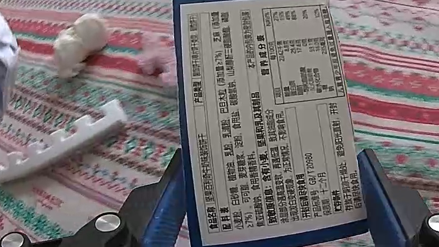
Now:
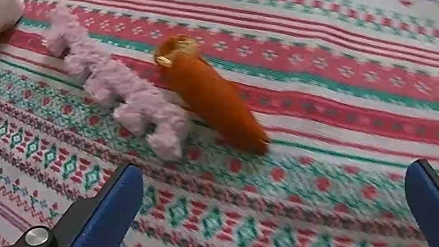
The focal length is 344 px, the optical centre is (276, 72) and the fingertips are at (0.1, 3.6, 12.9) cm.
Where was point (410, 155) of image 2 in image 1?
[427, 133]
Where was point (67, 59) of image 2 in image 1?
[161, 76]
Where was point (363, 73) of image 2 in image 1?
[390, 79]
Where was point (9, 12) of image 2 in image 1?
[98, 39]
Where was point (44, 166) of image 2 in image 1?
[143, 159]
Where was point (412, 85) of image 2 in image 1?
[426, 87]
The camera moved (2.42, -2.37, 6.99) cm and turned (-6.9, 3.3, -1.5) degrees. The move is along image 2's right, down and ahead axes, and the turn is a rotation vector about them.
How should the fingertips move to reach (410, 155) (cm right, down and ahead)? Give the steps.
Same point in image 1: (427, 133)
Lens distortion: large, but it has little effect on this depth
Without the rotation = (427, 133) rotated by (6.9, -3.3, 1.5) degrees = (401, 94)
Parallax in y = 94 - 155 = -61 px
Pixels from centre = 94 - 72 = 22 px
Depth = (focal length * move down - pixels from centre * move ahead) / parallax = (344 * (-2.37) - 22 * 6.99) / (-61) = (-815.28 - 153.78) / (-61) = -969.06 / (-61) = 15.9 cm
Right of the camera: about 6.7 cm
Down from the camera: about 4.1 cm
Offset = (right, down, depth) - fingertips = (6.7, 4.1, 15.9) - (0.1, 3.6, 12.9) = (6.6, 0.5, 3.0) cm
Is that point where the fingertips would close? no
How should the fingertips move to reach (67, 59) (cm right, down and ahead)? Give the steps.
Same point in image 1: (161, 76)
Lens distortion: too large to triangulate
Estimated depth: about 18.4 cm
Right of the camera: about -13.0 cm
Down from the camera: about -0.8 cm
Offset = (right, down, depth) - fingertips = (-13.0, -0.8, 18.4) - (0.1, 3.6, 12.9) = (-13.1, -4.4, 5.5) cm
Is that point where the fingertips would close? no
